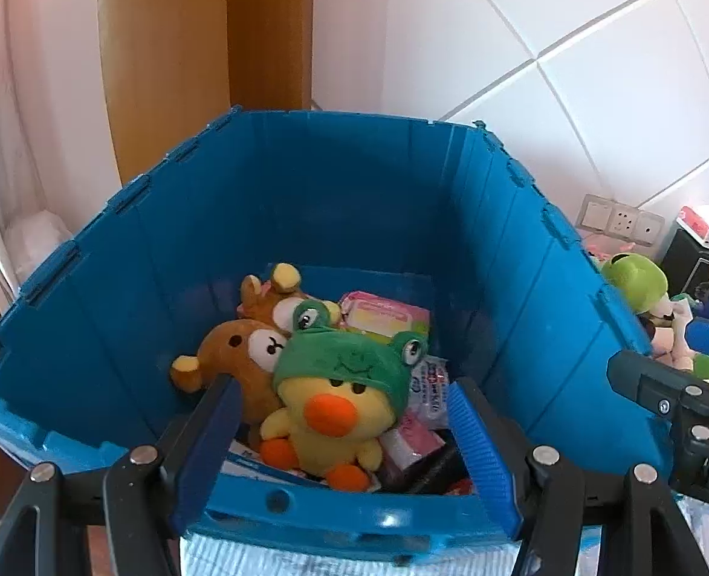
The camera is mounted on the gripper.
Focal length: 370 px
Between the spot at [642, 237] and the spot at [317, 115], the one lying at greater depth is the spot at [642, 237].
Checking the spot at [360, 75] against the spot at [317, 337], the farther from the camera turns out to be the spot at [360, 75].
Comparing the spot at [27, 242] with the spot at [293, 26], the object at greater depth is the spot at [27, 242].
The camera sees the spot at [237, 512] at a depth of 4.1 inches.
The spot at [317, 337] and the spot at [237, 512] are 8.3 inches apart.
